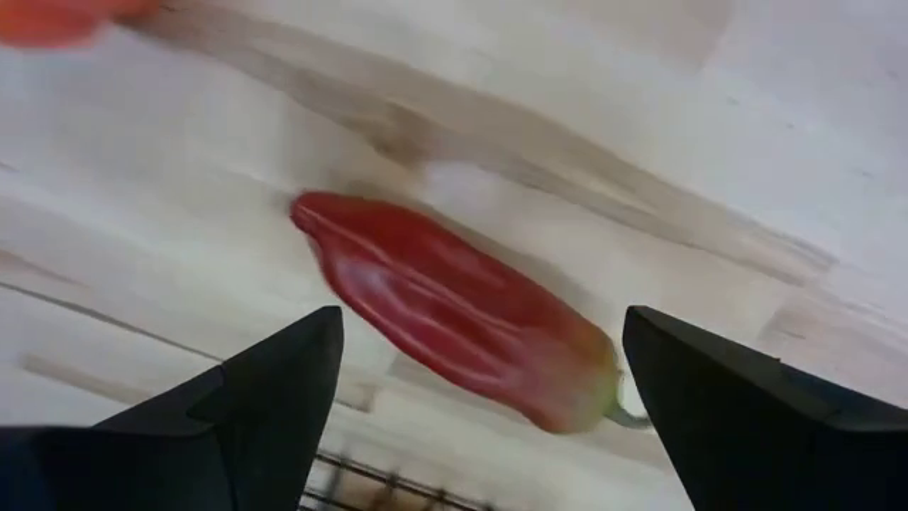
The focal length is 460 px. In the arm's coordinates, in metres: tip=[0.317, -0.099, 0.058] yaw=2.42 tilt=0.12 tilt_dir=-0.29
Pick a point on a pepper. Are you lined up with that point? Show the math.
Pepper: at (464, 314)
Where the gripper would land: (499, 232)
Offset right in the picture ~ -0.010 m
Offset up in the picture ~ -0.016 m
Picture right, in the arm's axes = (cos(yaw), sin(yaw)) = (cos(2.42), sin(2.42)) = (-0.751, 0.661)
Picture up, in the arm's axes = (-sin(yaw), cos(yaw)) = (-0.661, -0.751)
Move = offset right * picture right + offset up * picture up = -0.010 * (-0.751, 0.661) + (-0.016) * (-0.661, -0.751) = (0.018, 0.005) m
Goal = tip + move = (0.317, -0.099) + (0.018, 0.005) = (0.335, -0.094) m
Distance to move = sqrt(0.018**2 + 0.005**2) = 0.019 m
Lined up (within 0.02 m)? 0.019 < 0.02, so yes
